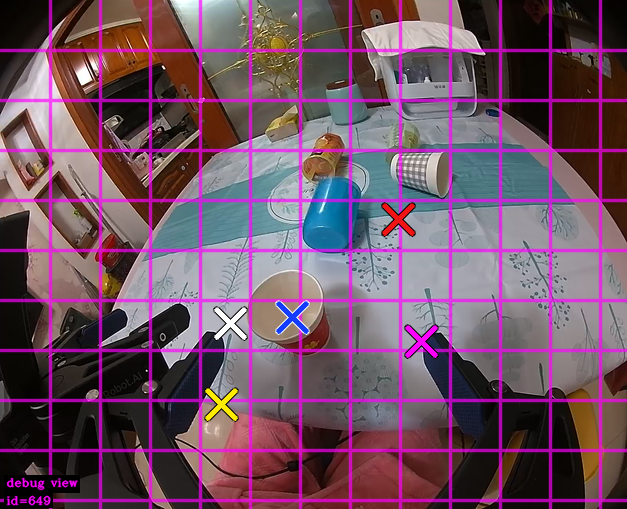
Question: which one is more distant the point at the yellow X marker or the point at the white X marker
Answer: The point at the white X marker

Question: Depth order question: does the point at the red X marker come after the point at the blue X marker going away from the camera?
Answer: Yes

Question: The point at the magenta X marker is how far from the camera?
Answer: 23.2 cm

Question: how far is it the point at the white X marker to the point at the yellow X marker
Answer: 11.8 cm

